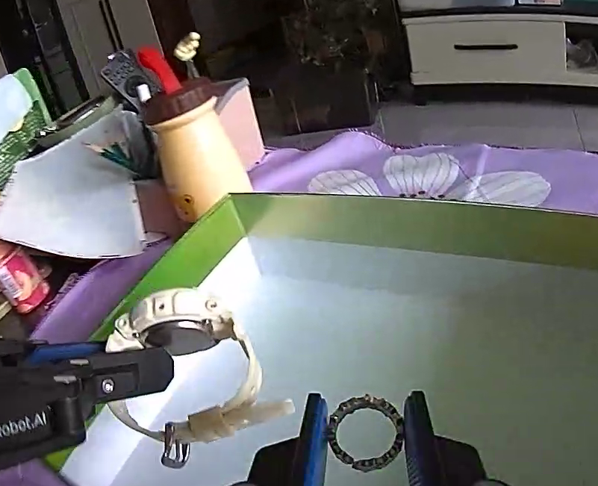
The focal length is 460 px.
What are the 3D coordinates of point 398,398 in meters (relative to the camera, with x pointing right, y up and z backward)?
(0.050, -0.079, -0.221)

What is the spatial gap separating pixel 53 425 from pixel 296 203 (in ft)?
0.671

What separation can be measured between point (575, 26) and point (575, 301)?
5.404ft

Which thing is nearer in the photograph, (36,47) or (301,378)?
(301,378)

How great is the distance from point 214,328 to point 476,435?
5.10 inches

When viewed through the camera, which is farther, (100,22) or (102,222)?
(100,22)

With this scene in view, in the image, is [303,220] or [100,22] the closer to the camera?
[303,220]

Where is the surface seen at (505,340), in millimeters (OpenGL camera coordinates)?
(112, -52, -229)

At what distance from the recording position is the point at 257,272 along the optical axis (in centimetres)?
33.6

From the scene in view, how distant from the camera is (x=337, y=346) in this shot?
0.264 m

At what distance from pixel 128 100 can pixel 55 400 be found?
0.479 metres

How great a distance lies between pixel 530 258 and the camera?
0.725 ft

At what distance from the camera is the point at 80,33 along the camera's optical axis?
2.532 m

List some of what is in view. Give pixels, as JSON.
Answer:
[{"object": "small dark beaded ring", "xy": [366, 433]}]

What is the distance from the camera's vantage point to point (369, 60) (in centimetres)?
164.9

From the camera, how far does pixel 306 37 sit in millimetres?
1807

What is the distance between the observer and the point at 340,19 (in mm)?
1738

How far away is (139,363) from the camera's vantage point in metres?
0.166
